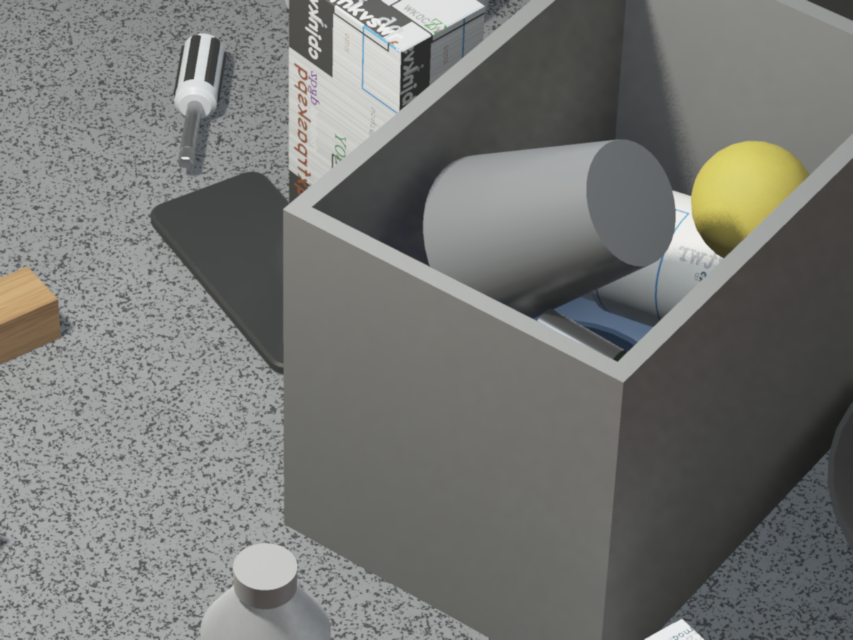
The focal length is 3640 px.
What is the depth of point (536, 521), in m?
1.79
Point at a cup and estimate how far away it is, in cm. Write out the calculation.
Pixel: (549, 221)
Endpoints: (425, 245), (675, 218)
Apparent size = √((675 − 425)² + (245 − 218)²) = 251 px
Physical size ≈ 12.7 cm
Depth = focal length × physical size ÷ apparent size = 3640 × 12.7 ÷ 251 = 184.2 cm
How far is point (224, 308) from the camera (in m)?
2.04
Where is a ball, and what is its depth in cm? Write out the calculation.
Pixel: (741, 191)
Endpoints: (696, 229), (780, 147)
Apparent size = √((780 − 696)² + (229 − 147)²) = 117 px
Physical size ≈ 6.0 cm
Depth = focal length × physical size ÷ apparent size = 3640 × 6.0 ÷ 117 = 186.7 cm
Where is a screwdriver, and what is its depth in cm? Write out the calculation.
Pixel: (197, 88)
Endpoints: (175, 97), (216, 104)
Apparent size = √((216 − 175)² + (104 − 97)²) = 42 px
Physical size ≈ 2.5 cm
Depth = focal length × physical size ÷ apparent size = 3640 × 2.5 ÷ 42 = 216.7 cm
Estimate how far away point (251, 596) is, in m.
1.70
